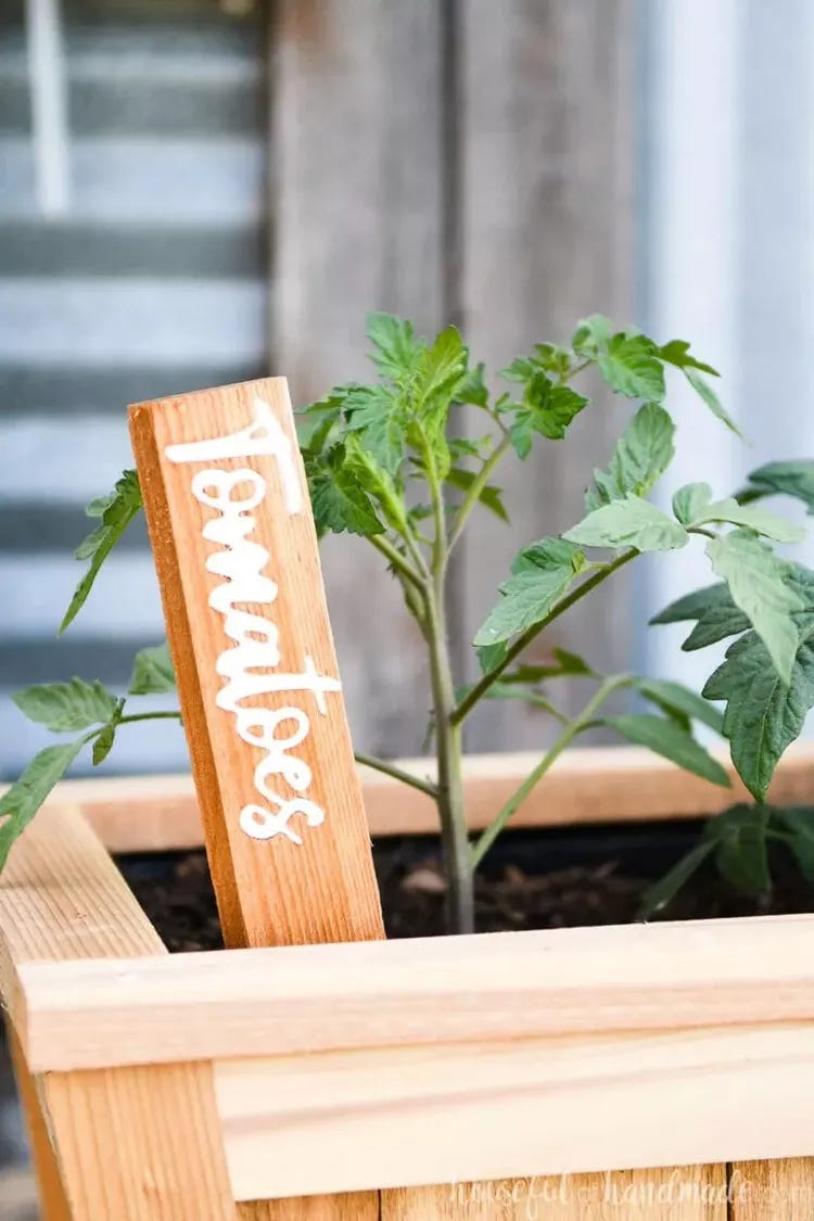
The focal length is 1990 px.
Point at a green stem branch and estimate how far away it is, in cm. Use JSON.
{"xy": [545, 767], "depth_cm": 57.7}
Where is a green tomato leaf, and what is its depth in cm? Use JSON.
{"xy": [104, 536], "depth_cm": 50.1}
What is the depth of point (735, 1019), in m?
0.465
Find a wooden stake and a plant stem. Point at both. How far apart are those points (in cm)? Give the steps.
Wooden stake: pixel (257, 665), depth ≈ 48.5 cm
Plant stem: pixel (447, 729), depth ≈ 55.7 cm
Offset across the image ≈ 5.1 cm
Depth offset = 55.7 - 48.5 = 7.2 cm
Total distance = sqrt(offset across the image^2 + depth offset^2) = sqrt(5.1^2 + 7.2^2) = 8.8 cm
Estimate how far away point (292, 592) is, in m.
0.487
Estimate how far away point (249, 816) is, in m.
0.484
